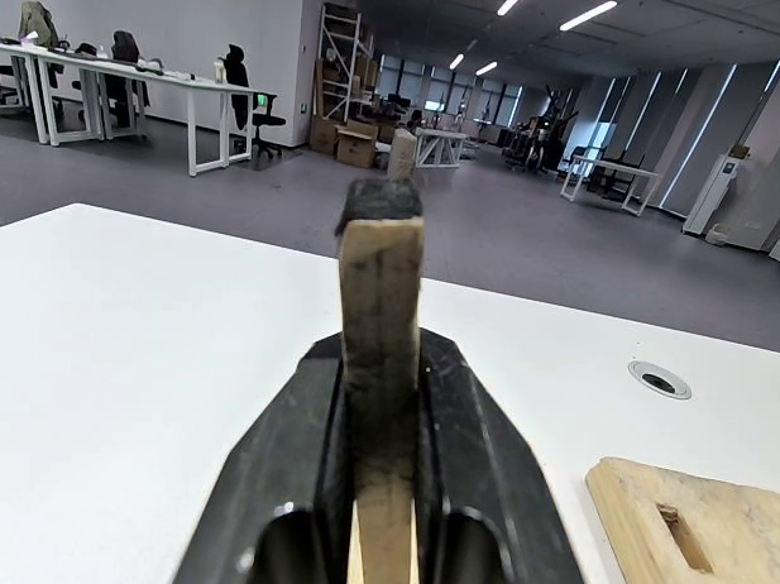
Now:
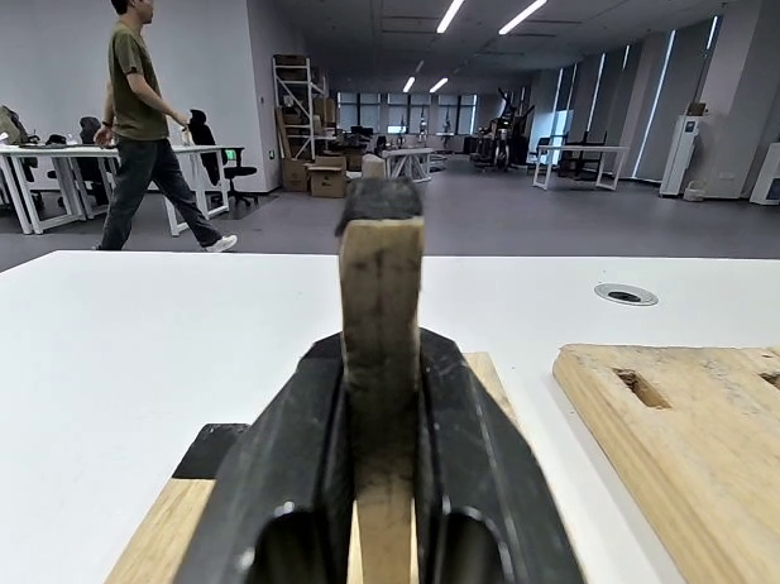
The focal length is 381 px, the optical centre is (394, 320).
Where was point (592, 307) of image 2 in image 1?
[624, 391]
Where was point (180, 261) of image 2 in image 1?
[205, 245]
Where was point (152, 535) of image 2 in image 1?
out of view
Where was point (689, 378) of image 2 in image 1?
[731, 531]
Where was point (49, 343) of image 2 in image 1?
[61, 337]
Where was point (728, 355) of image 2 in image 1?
[767, 502]
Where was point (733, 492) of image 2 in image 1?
out of view
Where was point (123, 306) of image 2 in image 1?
[142, 299]
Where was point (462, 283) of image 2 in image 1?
[494, 332]
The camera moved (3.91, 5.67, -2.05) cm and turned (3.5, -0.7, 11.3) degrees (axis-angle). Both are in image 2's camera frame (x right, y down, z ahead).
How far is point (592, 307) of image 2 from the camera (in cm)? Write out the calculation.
Same point in image 1: (624, 391)
Lens distortion: small
Corrected for the turn = (624, 391) rotated by (-3.5, 0.7, -11.3) degrees = (645, 368)
Shift in y = 368 - 307 = 61 px
Pixels from centre = 368 - 320 = 48 px
Depth = (focal length * move down - pixels from centre * move ahead) / shift = (381 * 5.67 - 48 * (-2.05)) / 61 = (2160.27 - (-98.4)) / 61 = 2258.67 / 61 = 37.0 cm
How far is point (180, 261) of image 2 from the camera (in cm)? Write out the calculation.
Same point in image 1: (205, 245)
Lens distortion: small
Corrected for the turn = (205, 245) rotated by (-3.5, 0.7, -11.3) degrees = (203, 307)
Shift in y = 307 - 261 = 46 px
Pixels from centre = 307 - 320 = -13 px
Depth = (focal length * move down - pixels from centre * move ahead) / shift = (381 * 5.67 - (-13) * (-2.05)) / 46 = (2160.27 - 26.65) / 46 = 2133.62 / 46 = 46.4 cm
